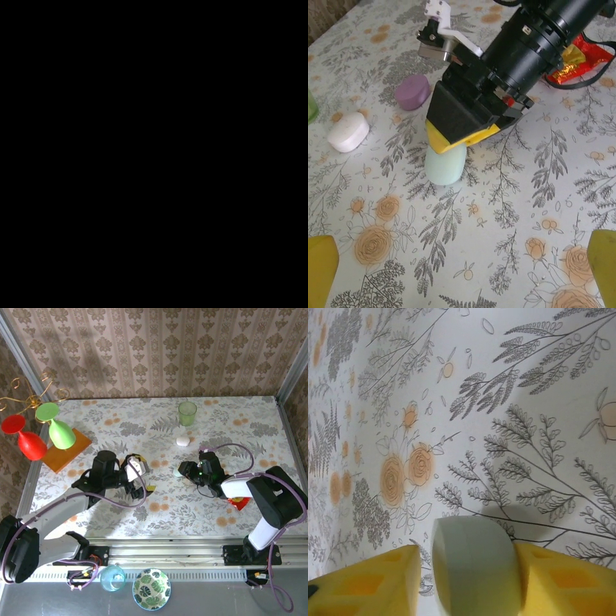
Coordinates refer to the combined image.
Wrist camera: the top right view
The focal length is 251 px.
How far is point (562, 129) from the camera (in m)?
0.304
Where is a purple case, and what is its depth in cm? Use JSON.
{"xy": [412, 91], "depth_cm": 35.8}
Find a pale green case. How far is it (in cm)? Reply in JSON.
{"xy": [445, 166], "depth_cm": 26.9}
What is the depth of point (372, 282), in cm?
23.6
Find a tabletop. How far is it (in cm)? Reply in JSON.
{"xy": [551, 186], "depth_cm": 26.3}
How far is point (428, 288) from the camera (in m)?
0.224
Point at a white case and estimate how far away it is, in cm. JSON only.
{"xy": [347, 132], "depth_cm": 33.1}
